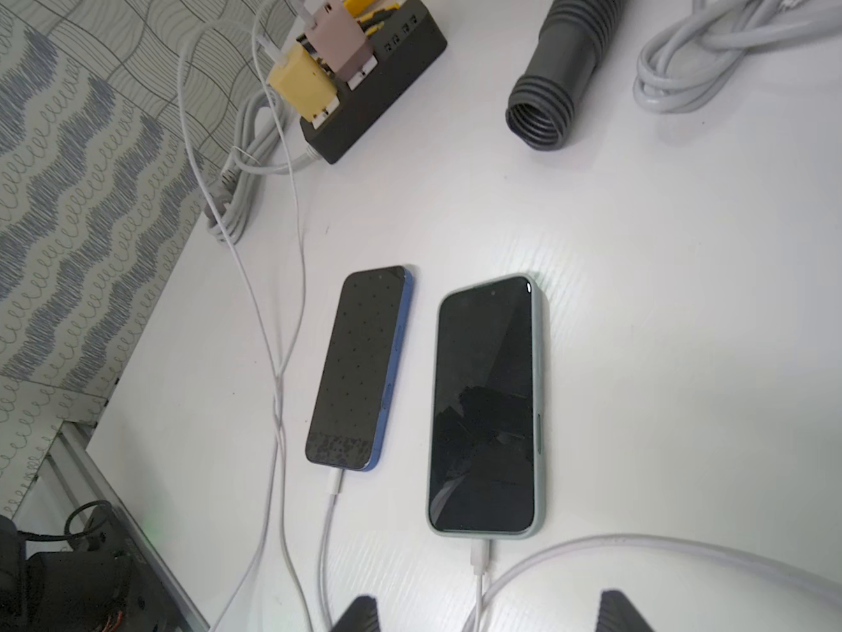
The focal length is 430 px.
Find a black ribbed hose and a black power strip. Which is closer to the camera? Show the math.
Black ribbed hose: pixel (548, 123), depth ≈ 29.9 cm
Black power strip: pixel (408, 43), depth ≈ 38.9 cm
Compare the depths: 29.9 < 38.9
Closer to the camera: black ribbed hose
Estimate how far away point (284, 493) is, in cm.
33.7
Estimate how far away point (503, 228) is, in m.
0.31
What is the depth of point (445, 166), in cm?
35.8
